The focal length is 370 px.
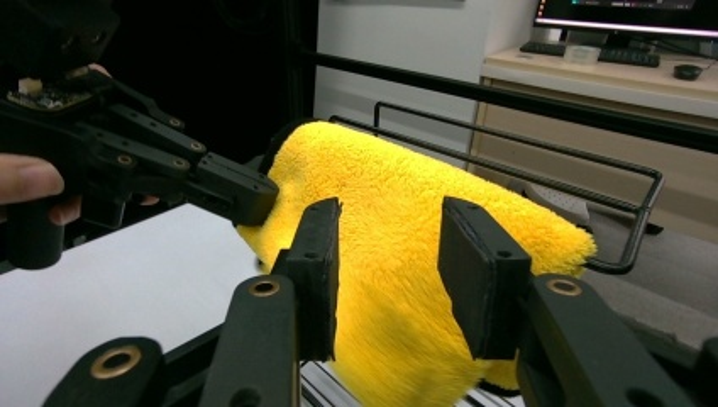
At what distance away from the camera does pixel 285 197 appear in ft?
0.644

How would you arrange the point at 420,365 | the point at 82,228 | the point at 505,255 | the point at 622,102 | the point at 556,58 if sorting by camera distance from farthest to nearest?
the point at 82,228
the point at 556,58
the point at 622,102
the point at 420,365
the point at 505,255

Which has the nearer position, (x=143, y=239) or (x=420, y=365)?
(x=420, y=365)

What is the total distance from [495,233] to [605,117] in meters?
0.957

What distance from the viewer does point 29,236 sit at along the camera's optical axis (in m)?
0.196

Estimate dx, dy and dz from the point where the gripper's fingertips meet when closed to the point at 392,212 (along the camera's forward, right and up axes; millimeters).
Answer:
(51, 6, 2)

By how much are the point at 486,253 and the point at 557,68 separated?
4.347 ft

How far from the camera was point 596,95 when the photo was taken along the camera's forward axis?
3.574 ft

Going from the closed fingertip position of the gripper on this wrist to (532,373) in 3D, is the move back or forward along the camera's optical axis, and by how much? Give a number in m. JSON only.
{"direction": "back", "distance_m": 0.047}

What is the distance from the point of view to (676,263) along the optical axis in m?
1.486

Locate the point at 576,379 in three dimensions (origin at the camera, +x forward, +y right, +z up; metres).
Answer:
(0.048, 0.029, -0.023)

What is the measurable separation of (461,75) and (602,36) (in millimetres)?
637

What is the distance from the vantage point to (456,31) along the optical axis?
1.307 m

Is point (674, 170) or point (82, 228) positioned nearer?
point (674, 170)

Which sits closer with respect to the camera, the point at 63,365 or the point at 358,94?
the point at 63,365

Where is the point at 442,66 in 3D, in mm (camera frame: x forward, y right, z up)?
(1391, 320, 515)

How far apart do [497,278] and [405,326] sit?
87 millimetres

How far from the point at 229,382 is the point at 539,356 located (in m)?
0.052

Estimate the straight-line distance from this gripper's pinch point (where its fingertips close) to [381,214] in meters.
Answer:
0.053

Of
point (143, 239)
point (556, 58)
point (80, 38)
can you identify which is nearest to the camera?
point (80, 38)

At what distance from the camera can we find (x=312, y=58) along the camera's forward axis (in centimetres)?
142.6

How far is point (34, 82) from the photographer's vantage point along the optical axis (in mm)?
163

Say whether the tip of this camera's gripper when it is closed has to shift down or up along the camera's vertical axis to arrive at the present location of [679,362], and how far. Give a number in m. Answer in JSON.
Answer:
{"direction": "down", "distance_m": 0.018}

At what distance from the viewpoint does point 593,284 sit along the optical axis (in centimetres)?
137.8

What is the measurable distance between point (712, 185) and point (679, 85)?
30.1cm

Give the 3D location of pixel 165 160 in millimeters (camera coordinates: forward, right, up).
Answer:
(177, -93, 21)

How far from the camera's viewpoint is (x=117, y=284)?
1.570ft
